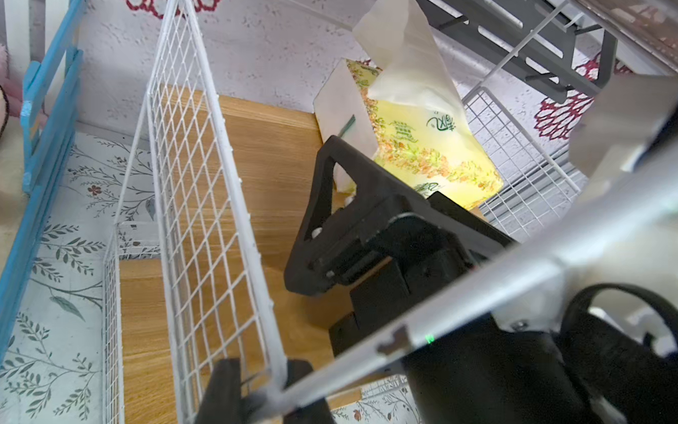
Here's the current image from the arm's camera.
Operator: What is the depth value of the surface at (435,14) in millimeters? No need to be exact. Format: JSON
Robot: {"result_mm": 344}
Operator: Quick check: how far is the surface at (25,290) from the surface at (435,14) in millimeters? No need to be exact. Format: JSON
Robot: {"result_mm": 478}
Operator: Of the surface at (251,372) and the surface at (83,220), which has the smaller depth? Format: JSON
Robot: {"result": "surface at (251,372)"}
Operator: How far from the camera would you say the surface at (433,183) is in millimeters? No need to be exact. Format: JSON
Robot: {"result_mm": 243}
Operator: Which is farther out, the surface at (25,290) or the surface at (215,291)? Format: JSON
Robot: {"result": "surface at (25,290)"}
